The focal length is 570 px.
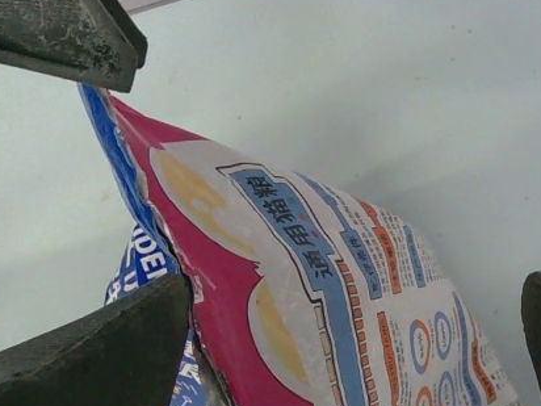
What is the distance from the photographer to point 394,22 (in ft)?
1.751

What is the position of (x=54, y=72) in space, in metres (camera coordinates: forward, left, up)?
(0.168, 0.059, 0.036)

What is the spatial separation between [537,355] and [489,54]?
1.470 feet

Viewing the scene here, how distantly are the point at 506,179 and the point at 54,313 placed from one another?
382 mm

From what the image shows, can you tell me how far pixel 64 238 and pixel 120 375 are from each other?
1.298ft

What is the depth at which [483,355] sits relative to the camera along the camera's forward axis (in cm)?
32.0

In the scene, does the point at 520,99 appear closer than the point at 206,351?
No

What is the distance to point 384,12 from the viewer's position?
540mm

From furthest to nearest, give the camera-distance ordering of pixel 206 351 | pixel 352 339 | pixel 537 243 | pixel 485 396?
1. pixel 537 243
2. pixel 485 396
3. pixel 352 339
4. pixel 206 351

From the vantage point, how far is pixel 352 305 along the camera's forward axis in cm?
20.8

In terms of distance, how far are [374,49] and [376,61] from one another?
1.3cm

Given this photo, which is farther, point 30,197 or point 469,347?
point 30,197

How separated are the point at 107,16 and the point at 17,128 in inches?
15.69

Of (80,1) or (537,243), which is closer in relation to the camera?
(80,1)

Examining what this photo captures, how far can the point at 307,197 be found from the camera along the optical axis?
0.224 meters

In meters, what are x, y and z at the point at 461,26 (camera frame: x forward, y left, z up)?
(0.526, -0.184, 0.170)

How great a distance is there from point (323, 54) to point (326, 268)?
363 millimetres

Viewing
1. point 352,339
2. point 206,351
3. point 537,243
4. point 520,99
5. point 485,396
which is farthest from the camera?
point 520,99

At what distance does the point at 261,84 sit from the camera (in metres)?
0.521

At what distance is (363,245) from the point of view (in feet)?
0.762

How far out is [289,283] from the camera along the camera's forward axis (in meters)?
0.185

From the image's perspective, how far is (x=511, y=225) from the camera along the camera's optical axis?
17.66 inches

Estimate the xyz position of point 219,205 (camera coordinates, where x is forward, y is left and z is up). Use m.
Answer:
(0.183, 0.015, -0.001)
